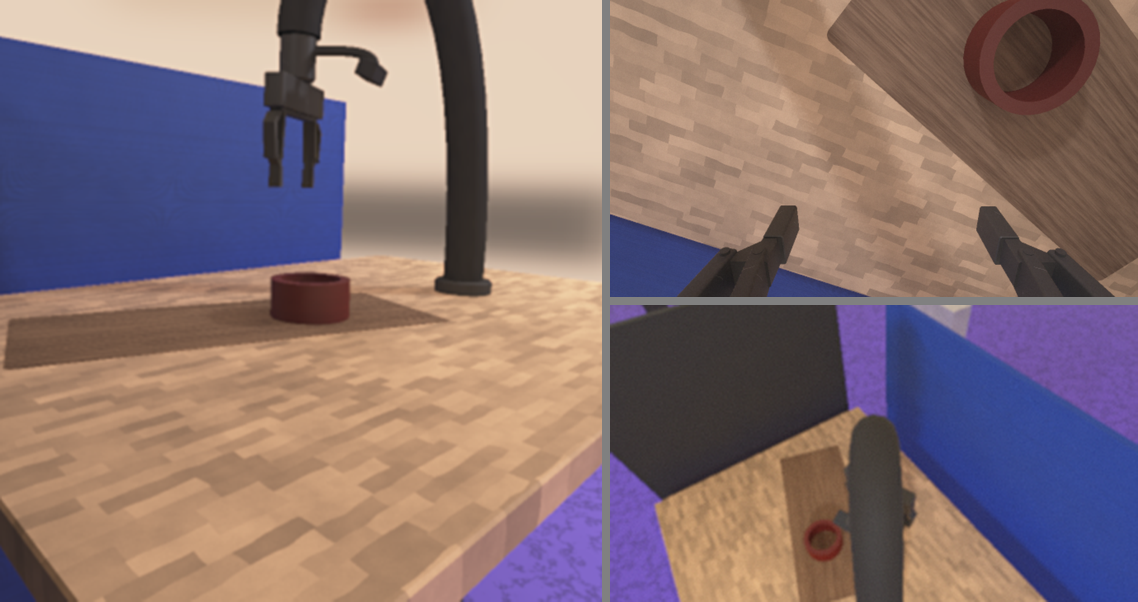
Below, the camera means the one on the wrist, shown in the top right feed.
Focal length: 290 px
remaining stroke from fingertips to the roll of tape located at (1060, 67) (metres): 0.13
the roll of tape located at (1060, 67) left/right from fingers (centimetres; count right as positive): 17
